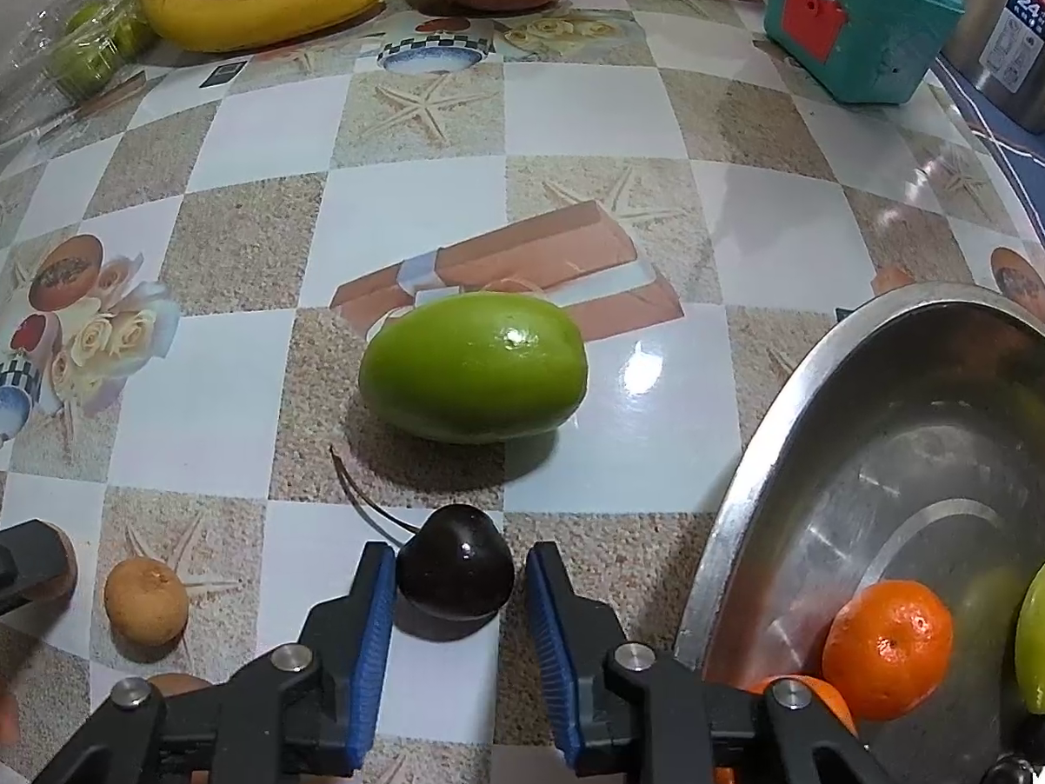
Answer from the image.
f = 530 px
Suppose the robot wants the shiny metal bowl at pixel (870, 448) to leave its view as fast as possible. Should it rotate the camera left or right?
Left.
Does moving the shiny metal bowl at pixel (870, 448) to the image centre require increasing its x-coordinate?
No.
